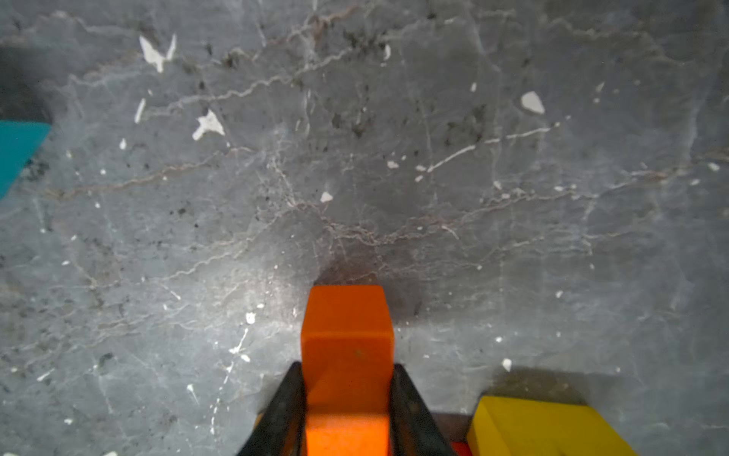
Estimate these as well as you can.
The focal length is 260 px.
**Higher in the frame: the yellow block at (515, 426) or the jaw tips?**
The jaw tips

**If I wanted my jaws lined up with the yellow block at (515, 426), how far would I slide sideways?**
Right by 2.8 in

